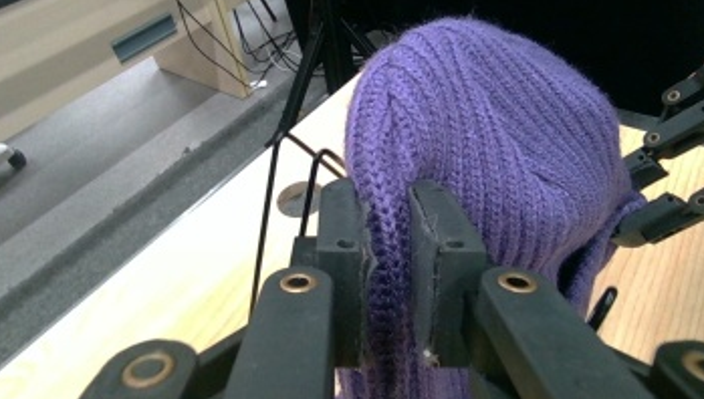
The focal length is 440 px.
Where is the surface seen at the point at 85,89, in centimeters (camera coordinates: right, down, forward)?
(-73.8, -30.5, 117.5)

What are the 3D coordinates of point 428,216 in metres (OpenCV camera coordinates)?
(0.015, 0.003, 0.088)

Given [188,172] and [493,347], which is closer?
[493,347]

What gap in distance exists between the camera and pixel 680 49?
1094 millimetres

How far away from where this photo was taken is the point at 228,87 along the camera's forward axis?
5.320 ft

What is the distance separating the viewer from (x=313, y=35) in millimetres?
1331

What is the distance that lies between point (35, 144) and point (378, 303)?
191.4 centimetres

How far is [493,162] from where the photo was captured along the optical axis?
125 millimetres

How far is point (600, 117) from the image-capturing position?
0.150m

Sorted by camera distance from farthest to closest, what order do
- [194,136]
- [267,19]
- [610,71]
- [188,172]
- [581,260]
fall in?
[267,19] > [194,136] > [188,172] > [610,71] > [581,260]

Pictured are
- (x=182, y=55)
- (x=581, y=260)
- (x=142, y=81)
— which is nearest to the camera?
(x=581, y=260)

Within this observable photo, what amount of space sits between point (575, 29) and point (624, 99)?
24.9cm

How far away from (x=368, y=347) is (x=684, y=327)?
31.3cm

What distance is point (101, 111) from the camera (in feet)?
5.493

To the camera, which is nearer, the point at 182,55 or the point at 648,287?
the point at 648,287

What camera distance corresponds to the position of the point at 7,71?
3.320 ft

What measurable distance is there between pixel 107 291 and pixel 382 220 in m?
0.370

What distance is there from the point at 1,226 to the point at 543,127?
1.625 m

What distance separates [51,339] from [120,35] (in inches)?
43.16

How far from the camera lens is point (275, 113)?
153.0cm

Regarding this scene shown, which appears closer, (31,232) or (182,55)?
(31,232)

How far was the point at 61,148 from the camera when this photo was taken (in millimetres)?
1540

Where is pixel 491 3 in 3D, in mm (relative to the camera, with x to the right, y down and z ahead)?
(411, -583, 1292)
